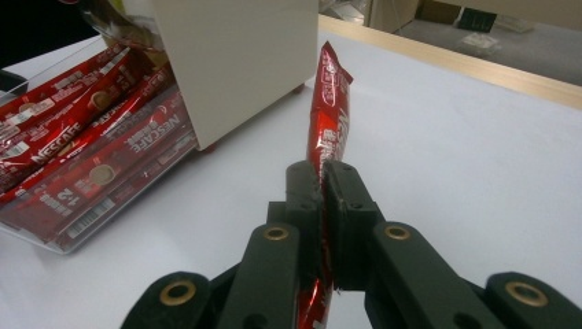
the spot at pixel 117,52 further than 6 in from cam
Yep.
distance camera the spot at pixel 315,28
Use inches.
11.1 in.
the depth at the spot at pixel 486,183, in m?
0.238 m.
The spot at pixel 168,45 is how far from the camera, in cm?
18.5 cm.
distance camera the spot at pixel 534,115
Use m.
0.291 m.
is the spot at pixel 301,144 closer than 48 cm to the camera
Yep.
